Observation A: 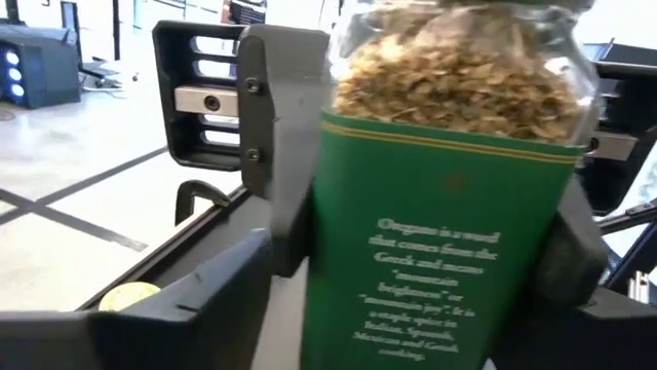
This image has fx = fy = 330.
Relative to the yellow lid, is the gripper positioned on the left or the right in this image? Right.
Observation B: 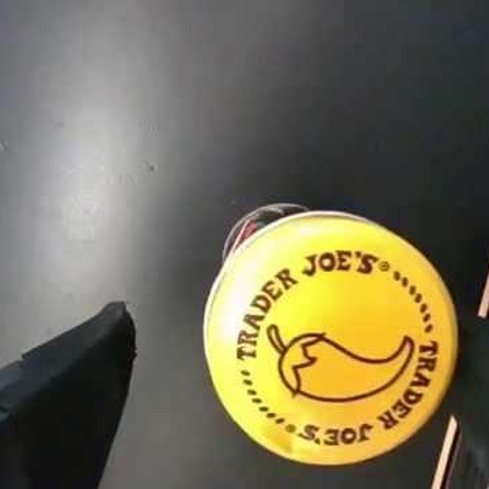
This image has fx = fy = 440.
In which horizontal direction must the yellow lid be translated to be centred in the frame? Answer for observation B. Left.
